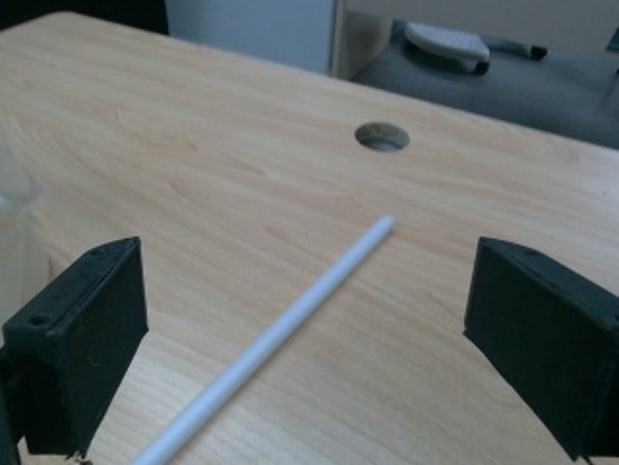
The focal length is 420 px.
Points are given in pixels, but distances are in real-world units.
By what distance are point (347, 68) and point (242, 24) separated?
1.475ft

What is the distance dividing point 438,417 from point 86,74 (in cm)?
49.0

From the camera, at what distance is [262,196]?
1.055ft

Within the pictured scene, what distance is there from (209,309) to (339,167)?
167mm

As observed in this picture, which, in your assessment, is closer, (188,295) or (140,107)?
(188,295)

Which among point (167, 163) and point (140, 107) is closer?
point (167, 163)

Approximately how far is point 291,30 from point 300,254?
149.9 cm

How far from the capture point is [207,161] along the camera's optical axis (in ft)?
1.15

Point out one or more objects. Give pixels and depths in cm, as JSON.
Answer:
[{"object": "straw", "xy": [287, 328], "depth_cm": 23.7}]

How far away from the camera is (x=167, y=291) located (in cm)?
25.5

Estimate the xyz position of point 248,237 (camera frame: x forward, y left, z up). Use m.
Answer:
(0.291, 0.043, -0.003)

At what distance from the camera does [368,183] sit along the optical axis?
0.34 meters

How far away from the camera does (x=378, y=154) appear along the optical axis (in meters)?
0.37

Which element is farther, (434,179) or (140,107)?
(140,107)

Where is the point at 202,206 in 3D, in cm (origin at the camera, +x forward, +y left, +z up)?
(31.1, 8.1, 2.0)

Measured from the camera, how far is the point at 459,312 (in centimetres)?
25.6

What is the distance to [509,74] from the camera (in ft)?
6.03

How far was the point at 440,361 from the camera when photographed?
0.767 feet
